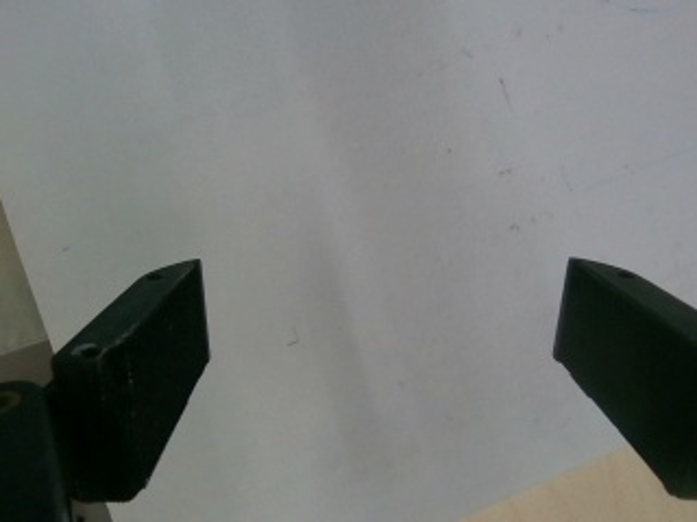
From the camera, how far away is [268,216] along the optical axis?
0.216 metres

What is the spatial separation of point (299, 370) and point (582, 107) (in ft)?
0.617

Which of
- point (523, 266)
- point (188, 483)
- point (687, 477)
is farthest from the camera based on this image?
point (523, 266)

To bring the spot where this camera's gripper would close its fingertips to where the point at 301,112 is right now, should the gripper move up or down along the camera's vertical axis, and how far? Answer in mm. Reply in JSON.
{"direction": "up", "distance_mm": 76}

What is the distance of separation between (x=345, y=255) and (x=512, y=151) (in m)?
0.096

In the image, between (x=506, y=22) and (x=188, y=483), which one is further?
(x=506, y=22)

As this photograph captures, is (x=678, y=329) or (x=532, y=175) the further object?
(x=532, y=175)

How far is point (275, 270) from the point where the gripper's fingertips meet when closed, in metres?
0.110

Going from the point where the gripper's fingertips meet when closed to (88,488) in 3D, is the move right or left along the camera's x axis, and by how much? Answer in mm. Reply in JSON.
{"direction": "left", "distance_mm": 46}

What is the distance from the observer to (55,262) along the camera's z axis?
0.206 m

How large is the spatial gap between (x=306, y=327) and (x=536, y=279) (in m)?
0.112

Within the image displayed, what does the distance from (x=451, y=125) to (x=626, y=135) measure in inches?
3.51

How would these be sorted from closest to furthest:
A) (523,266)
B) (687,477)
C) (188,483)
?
(687,477), (188,483), (523,266)

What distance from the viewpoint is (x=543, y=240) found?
0.753 ft

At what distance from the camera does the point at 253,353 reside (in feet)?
0.697

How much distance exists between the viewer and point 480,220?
0.744ft

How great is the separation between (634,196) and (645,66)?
6.7cm

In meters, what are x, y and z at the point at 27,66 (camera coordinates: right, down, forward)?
(-0.146, -0.088, 0.210)

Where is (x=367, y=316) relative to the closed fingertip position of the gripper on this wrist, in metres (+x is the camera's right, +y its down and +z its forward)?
(0.002, 0.019, 0.106)

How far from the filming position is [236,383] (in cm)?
21.1

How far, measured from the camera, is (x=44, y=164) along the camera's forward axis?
0.682 feet

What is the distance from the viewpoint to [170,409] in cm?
8.3

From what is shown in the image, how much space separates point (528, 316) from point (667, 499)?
0.371 ft

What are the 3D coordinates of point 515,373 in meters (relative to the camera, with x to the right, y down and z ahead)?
(0.079, 0.053, 0.225)

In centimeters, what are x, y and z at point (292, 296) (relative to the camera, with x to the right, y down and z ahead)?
(-2.5, 1.6, 21.6)

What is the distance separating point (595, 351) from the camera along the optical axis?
88mm

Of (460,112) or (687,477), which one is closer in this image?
(687,477)
